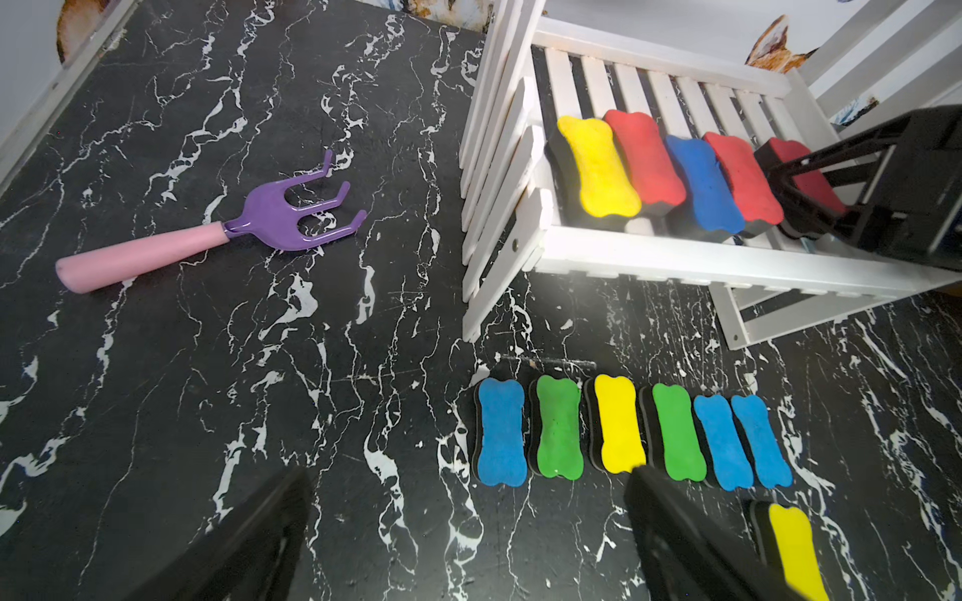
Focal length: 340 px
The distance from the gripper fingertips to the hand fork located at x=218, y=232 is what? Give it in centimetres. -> 28.7 centimeters
